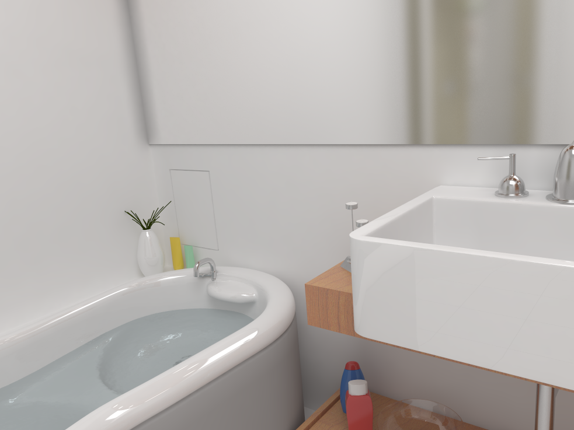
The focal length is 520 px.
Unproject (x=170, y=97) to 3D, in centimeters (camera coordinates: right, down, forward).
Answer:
(-47, -47, 207)

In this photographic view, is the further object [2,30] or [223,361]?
[2,30]

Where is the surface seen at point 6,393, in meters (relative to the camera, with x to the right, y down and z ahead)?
(-0.82, 0.52, 1.51)

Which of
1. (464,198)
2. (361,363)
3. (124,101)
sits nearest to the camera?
(464,198)

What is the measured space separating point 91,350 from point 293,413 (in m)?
0.70

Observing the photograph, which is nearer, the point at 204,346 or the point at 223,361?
the point at 223,361

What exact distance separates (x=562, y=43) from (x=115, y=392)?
4.85 feet

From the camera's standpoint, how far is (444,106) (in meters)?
1.42

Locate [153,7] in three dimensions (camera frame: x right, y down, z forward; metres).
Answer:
(-0.52, -0.80, 2.00)

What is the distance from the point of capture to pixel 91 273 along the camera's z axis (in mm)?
2052

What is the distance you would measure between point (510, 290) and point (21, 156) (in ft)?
5.33

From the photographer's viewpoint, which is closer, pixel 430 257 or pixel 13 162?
pixel 430 257

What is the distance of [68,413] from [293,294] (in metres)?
0.86

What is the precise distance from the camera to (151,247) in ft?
7.00

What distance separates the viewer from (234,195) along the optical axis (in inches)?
78.7

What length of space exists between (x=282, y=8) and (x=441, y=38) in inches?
21.2

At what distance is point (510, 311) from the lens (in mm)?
899

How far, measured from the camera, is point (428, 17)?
139 cm

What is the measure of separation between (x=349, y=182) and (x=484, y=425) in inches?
33.8

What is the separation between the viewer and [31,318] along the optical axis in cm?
187

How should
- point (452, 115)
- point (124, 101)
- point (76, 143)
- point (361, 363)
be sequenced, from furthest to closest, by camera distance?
1. point (124, 101)
2. point (76, 143)
3. point (361, 363)
4. point (452, 115)

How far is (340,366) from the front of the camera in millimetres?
1887

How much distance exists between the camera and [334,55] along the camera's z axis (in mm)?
1585
